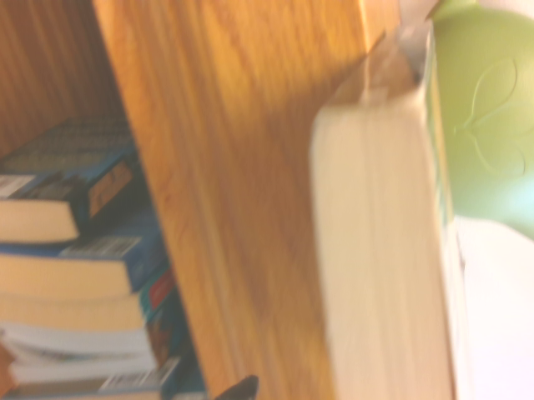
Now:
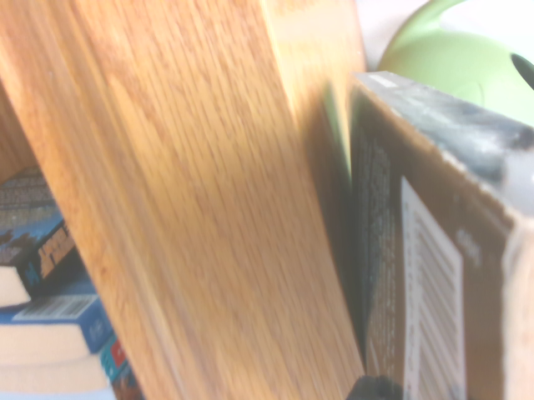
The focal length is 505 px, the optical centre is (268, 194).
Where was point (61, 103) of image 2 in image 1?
[149, 29]
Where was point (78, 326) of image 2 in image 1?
[123, 263]
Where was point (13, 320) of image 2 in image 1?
[60, 255]
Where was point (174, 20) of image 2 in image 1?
out of view
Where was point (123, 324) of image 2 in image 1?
[179, 250]
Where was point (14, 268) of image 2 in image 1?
[67, 203]
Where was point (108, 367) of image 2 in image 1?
[146, 308]
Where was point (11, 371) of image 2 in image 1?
[52, 304]
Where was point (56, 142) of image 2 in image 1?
[138, 68]
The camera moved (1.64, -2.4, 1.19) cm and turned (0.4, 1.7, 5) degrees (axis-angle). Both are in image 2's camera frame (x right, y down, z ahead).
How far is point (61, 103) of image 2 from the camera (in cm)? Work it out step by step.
In image 1: (149, 29)
Lens distortion: small
Corrected for the turn = (149, 29) rotated by (-0.4, -1.7, -5) degrees = (119, 43)
Parallax in y = 43 - 103 = -60 px
Pixels from centre = 43 - 194 = -151 px
Depth = (focal length * move down - pixels from centre * move ahead) / parallax = (505 * (-2.4) - (-151) * 1.19) / (-60) = (-1212 - (-179.69)) / (-60) = -1032.31 / (-60) = 17.2 cm
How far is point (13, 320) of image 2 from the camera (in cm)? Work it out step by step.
In image 1: (60, 255)
Lens distortion: small
Corrected for the turn = (60, 255) rotated by (-0.4, -1.7, -5) degrees = (48, 278)
Parallax in y = 278 - 320 = -42 px
Pixels from centre = 278 - 194 = 84 px
Depth = (focal length * move down - pixels from centre * move ahead) / parallax = (505 * (-2.4) - 84 * 1.19) / (-42) = (-1212 - 99.96) / (-42) = -1311.96 / (-42) = 31.2 cm
